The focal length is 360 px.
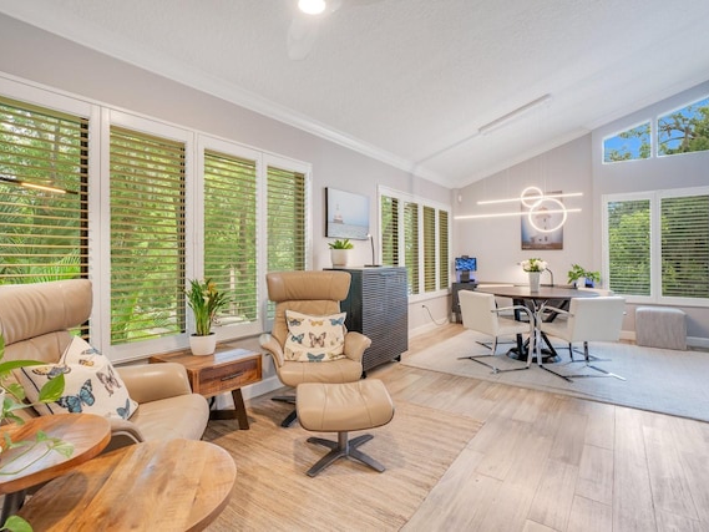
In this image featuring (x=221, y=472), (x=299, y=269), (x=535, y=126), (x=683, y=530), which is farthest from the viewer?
(x=535, y=126)

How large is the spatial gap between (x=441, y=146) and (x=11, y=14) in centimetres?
463

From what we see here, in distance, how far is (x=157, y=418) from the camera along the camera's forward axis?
1815 mm

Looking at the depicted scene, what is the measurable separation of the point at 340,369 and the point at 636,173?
5.71 m

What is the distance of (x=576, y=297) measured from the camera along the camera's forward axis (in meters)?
3.81

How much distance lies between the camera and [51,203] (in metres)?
2.17

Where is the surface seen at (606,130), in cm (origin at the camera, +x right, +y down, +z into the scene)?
(404, -218, 586)

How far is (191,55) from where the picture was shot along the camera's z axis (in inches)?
104

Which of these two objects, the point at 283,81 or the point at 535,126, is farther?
the point at 535,126

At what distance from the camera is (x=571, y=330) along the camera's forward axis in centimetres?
364

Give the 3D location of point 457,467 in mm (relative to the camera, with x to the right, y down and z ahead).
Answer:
(625, 1223, 2205)

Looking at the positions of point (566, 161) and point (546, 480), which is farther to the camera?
point (566, 161)

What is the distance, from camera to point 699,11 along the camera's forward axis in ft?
11.8

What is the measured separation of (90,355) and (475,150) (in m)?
5.62

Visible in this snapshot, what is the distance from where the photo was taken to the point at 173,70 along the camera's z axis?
8.84 ft

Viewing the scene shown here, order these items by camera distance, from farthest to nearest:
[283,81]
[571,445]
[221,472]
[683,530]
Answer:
[283,81]
[571,445]
[683,530]
[221,472]

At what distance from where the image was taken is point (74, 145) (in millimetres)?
2260

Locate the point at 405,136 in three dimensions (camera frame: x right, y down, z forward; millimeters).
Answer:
(662, -1683, 4727)

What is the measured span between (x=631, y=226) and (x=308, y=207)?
509 cm

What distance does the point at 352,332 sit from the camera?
3523mm

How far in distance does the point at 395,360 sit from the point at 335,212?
1945 mm

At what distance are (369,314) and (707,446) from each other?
8.75ft
